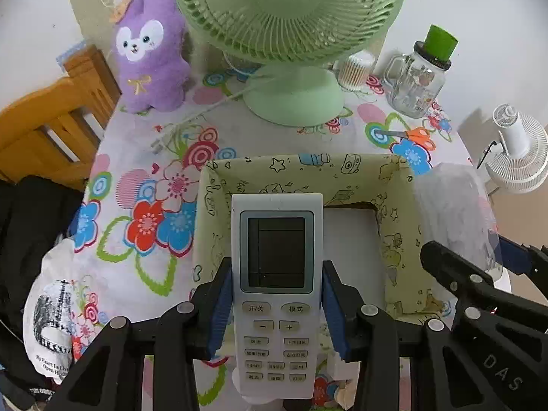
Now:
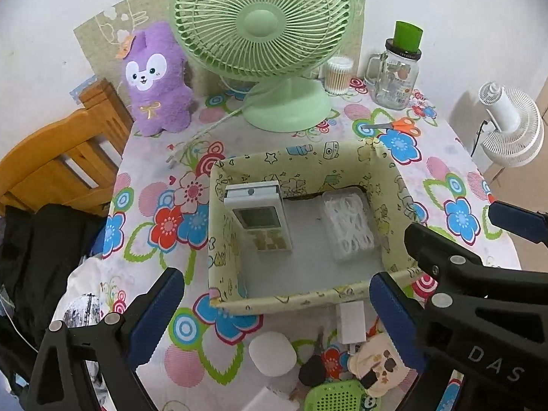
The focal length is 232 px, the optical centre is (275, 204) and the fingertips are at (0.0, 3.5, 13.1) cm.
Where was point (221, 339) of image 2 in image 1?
[202, 360]
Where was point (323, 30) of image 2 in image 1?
[359, 18]
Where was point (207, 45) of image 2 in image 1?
[214, 14]
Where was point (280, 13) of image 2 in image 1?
out of view
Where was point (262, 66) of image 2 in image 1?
[279, 48]
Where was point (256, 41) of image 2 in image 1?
[275, 18]
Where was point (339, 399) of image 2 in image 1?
out of view
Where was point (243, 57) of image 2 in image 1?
[257, 35]
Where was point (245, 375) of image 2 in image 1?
[226, 398]
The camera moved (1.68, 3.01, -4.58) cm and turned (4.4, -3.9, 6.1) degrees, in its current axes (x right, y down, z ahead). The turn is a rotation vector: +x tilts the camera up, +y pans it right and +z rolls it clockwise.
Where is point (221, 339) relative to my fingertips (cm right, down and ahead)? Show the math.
In image 1: (202, 360)
Lens distortion: too large to triangulate
Estimated depth ≈ 23.7 cm
Right of the camera ≈ -6.4 cm
Down from the camera ≈ 16.1 cm
From the fingertips = (right, down, depth) - fingertips = (-6.4, 16.1, 23.7) - (0.0, 3.5, 13.1) = (-6.4, 12.6, 10.6) cm
Is that point where the fingertips would close? no
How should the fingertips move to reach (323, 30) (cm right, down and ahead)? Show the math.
In image 1: (359, 18)
Lens distortion: too large to triangulate
Estimated depth ≈ 20.2 cm
Right of the camera ≈ 5.4 cm
Down from the camera ≈ -19.5 cm
From the fingertips = (right, down, depth) - fingertips = (5.4, -19.5, 20.2) - (0.0, 3.5, 13.1) = (5.4, -23.0, 7.1) cm
Is that point where the fingertips would close? no
